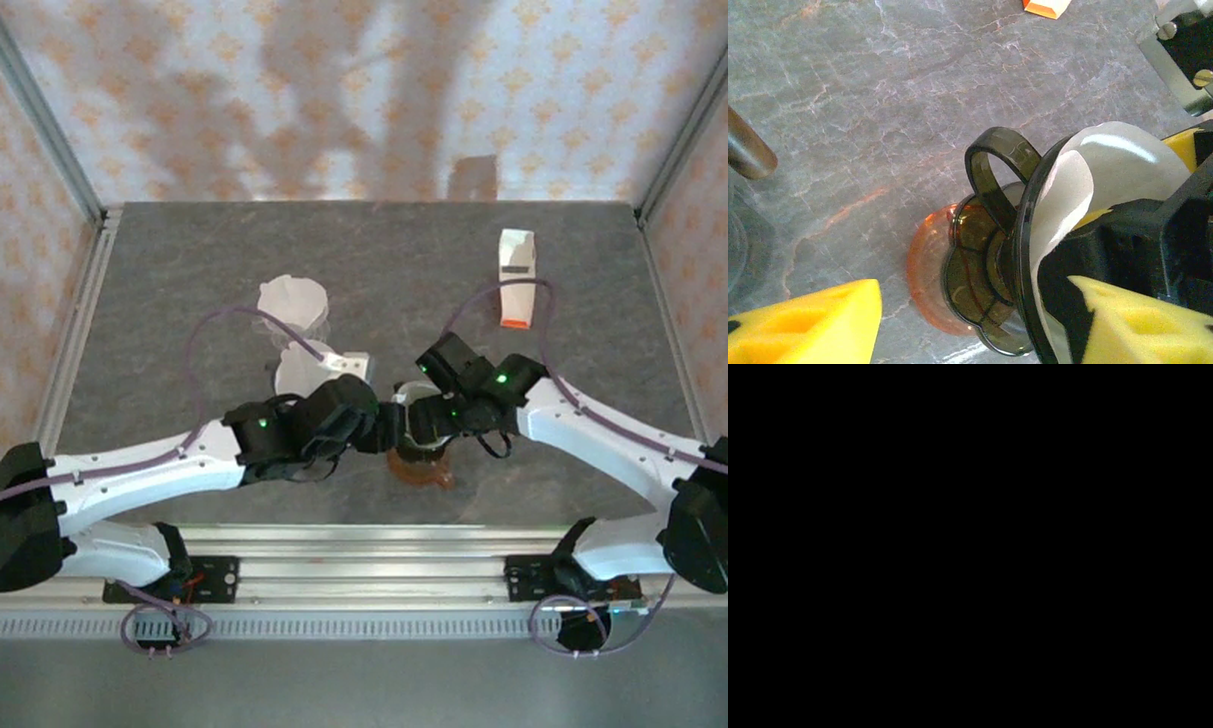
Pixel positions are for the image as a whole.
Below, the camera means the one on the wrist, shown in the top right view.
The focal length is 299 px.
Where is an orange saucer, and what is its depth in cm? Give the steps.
Location: (921, 281)
Edge pixels: (927, 216), (944, 332)
Size in pixels = √((944 - 927)² + (332 - 216)²) = 117 px
Real size ≈ 9.0 cm
Distance from the camera = focal length · real size / size in pixels = 299 · 9.0 / 117 = 23.0 cm
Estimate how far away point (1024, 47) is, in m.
0.352
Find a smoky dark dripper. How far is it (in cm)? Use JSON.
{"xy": [990, 262], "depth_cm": 16.9}
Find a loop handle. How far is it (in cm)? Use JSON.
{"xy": [1004, 152], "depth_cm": 11.3}
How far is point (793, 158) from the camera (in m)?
0.221
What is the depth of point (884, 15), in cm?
28.3
